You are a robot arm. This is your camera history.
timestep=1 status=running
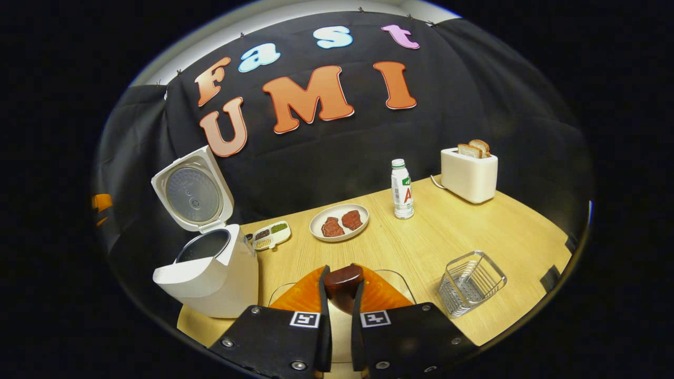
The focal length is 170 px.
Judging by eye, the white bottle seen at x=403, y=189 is 43.3 centimetres from the camera.
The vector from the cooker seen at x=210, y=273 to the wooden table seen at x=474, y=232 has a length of 55.2 centimetres.
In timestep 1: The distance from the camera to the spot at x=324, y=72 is 56.1 centimetres.
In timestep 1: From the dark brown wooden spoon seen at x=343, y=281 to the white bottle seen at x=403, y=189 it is 38.3 centimetres.
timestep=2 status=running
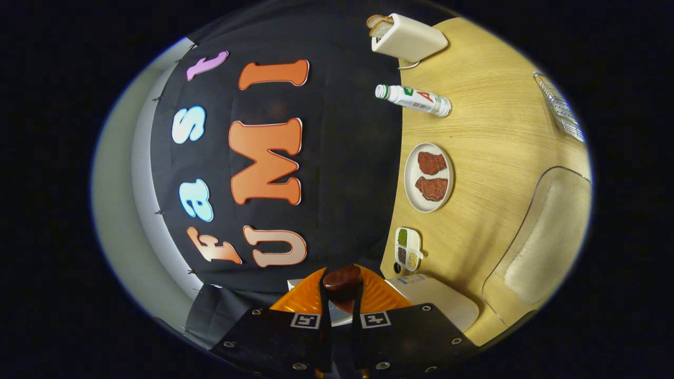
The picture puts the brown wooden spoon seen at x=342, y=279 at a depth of 10.0 centimetres.
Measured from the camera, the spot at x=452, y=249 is 33.3 centimetres away.
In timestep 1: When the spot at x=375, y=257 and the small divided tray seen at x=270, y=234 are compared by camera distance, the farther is the small divided tray seen at x=270, y=234.
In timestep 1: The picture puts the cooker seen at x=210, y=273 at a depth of 17.3 centimetres.
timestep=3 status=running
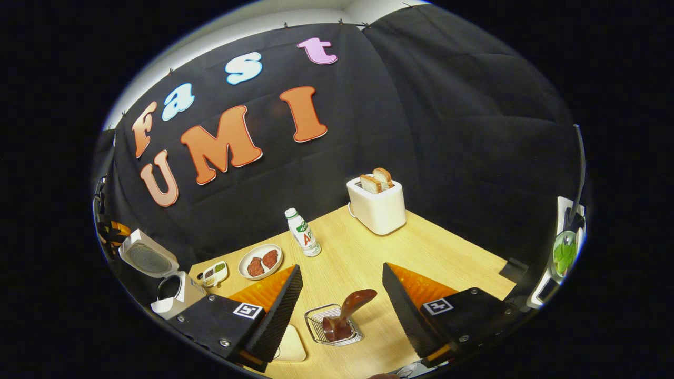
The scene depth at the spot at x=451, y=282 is 24.4 centimetres.
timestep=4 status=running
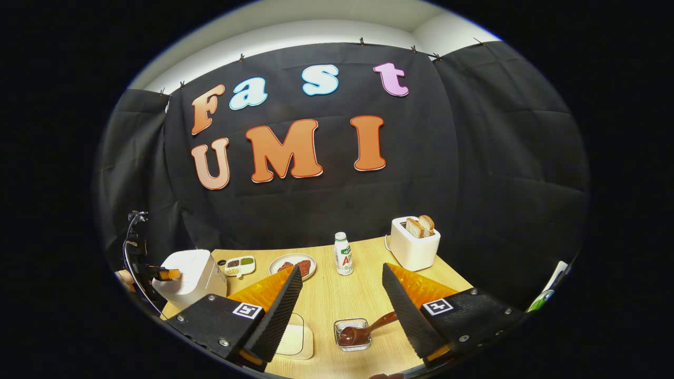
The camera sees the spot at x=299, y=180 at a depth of 79.6 centimetres.
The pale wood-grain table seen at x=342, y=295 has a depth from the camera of 42.9 centimetres.
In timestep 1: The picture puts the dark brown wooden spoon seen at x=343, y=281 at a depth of 10.0 centimetres.
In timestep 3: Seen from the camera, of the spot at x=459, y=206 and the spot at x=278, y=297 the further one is the spot at x=459, y=206.
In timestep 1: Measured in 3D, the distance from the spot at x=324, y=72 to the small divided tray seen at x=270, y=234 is 80.7 centimetres.
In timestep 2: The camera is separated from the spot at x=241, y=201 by 64.7 centimetres.
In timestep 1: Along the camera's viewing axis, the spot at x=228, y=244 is 30.5 centimetres out.
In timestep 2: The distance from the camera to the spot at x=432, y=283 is 31.7 centimetres.
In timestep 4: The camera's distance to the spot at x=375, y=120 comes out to 74.2 centimetres.
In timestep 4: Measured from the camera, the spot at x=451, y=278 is 38.5 centimetres away.
